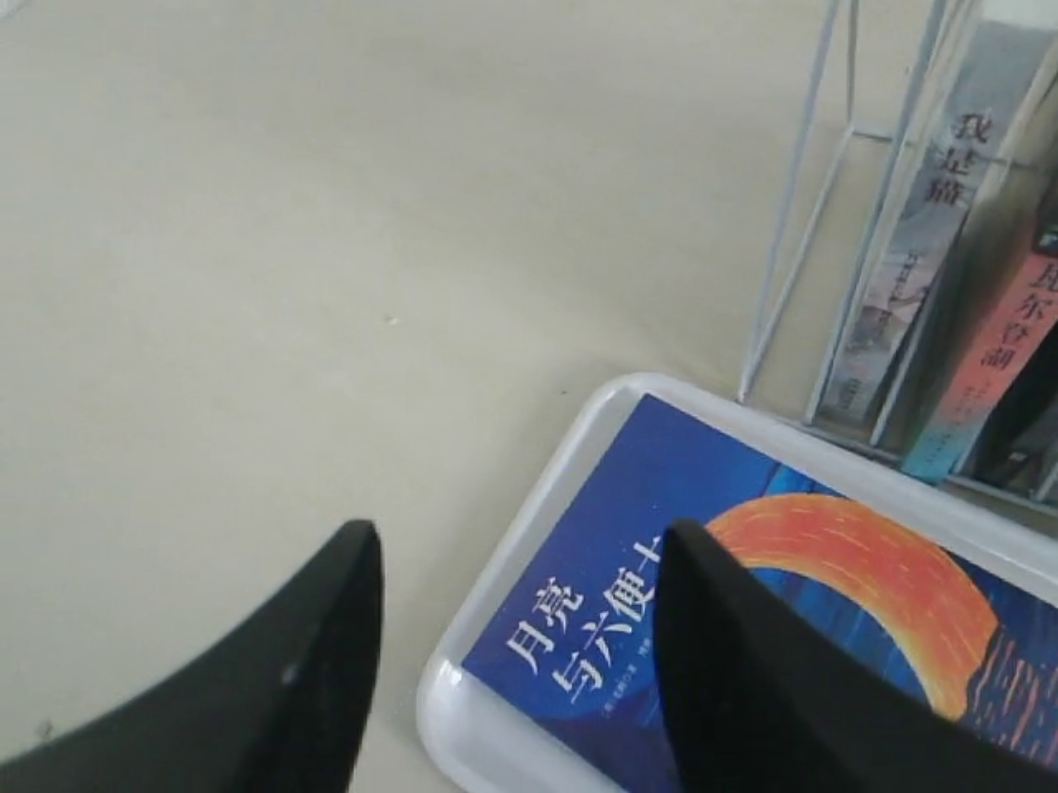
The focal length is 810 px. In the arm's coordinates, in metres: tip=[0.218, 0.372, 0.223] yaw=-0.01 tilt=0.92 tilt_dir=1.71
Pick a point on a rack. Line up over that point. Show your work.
Rack: at (757, 331)
Going straight down, the gripper lands at: (627, 755)
Error right in the picture: about 0.075 m
Error up in the picture: about 0.190 m
Picture right, in the arm's axes = (cos(yaw), sin(yaw)) = (cos(-0.01), sin(-0.01)) = (1.000, -0.010)
Picture up, in the arm's axes = (-sin(yaw), cos(yaw)) = (0.010, 1.000)
Move = error right * picture right + error up * picture up = 0.075 * (1.000, -0.010) + 0.190 * (0.010, 1.000) = (0.077, 0.189) m
New position = tip + move = (0.218, 0.372) + (0.077, 0.189) = (0.295, 0.561) m
Distance to move = sqrt(0.077^2 + 0.189^2) = 0.204 m
Already lined up (within 0.02 m)? 0.204 >= 0.02, so no
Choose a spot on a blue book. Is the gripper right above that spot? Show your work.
Blue book: at (953, 635)
Going straight down, the gripper lands at: (627, 755)
Error right in the picture: about 0.124 m
Error up in the picture: about 0.040 m
Picture right, in the arm's axes = (cos(yaw), sin(yaw)) = (cos(-0.01), sin(-0.01)) = (1.000, -0.010)
Picture up, in the arm's axes = (-sin(yaw), cos(yaw)) = (0.010, 1.000)
Move = error right * picture right + error up * picture up = 0.124 * (1.000, -0.010) + 0.040 * (0.010, 1.000) = (0.124, 0.039) m
New position = tip + move = (0.218, 0.372) + (0.124, 0.039) = (0.342, 0.411) m
Distance to move = sqrt(0.124^2 + 0.039^2) = 0.130 m
Lined up (within 0.02 m)? 0.130 >= 0.02, so no
